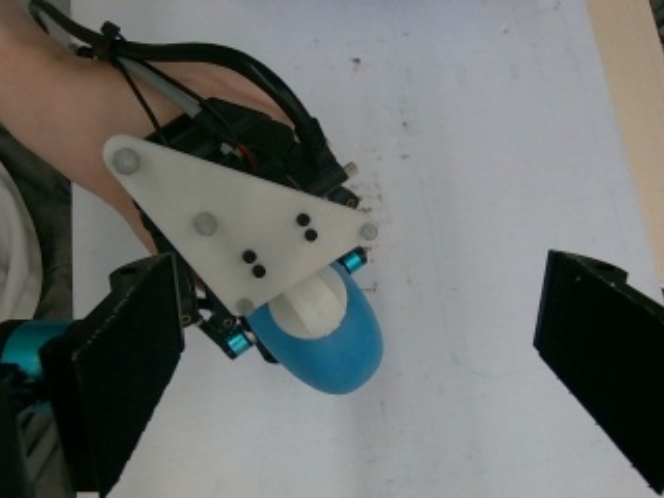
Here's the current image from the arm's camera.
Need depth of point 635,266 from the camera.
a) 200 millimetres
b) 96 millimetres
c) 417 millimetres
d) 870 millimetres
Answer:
c)
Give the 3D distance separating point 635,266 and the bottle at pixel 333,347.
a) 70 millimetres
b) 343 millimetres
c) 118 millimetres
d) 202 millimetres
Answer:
b)
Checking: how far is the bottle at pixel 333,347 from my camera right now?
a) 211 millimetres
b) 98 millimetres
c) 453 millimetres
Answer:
a)
